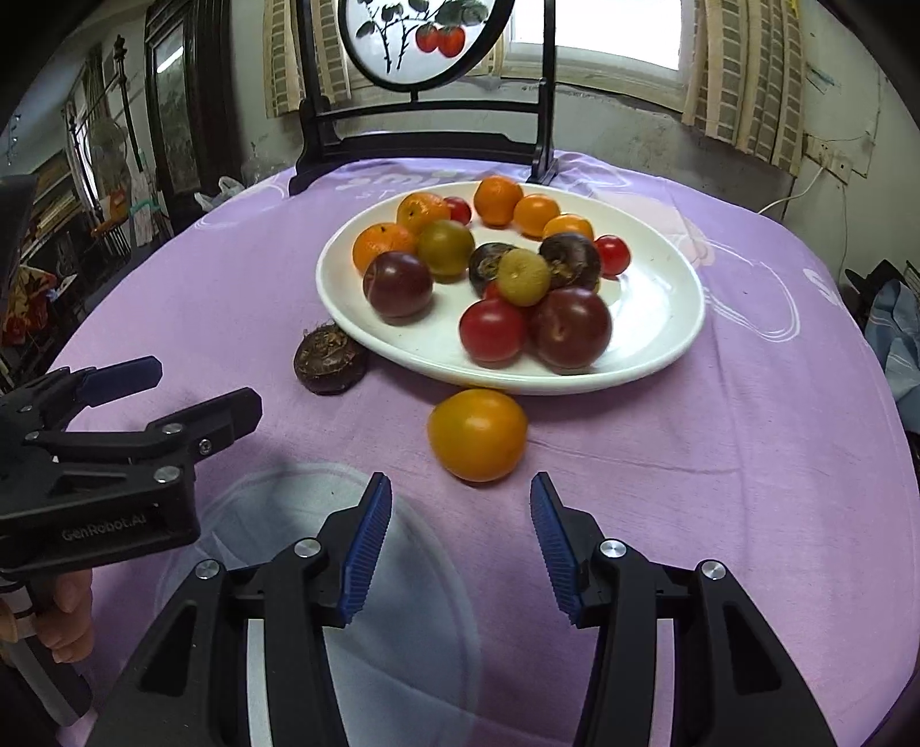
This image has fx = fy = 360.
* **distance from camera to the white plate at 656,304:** 208 millimeters.
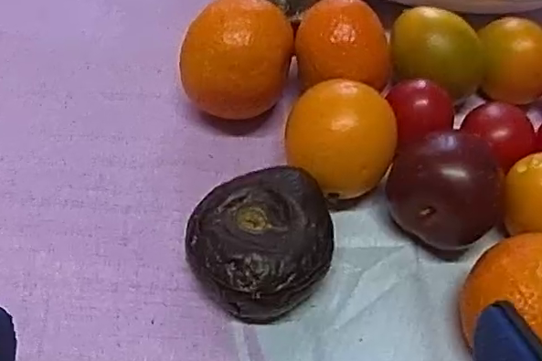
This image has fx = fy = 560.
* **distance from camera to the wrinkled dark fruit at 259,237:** 157 millimeters.
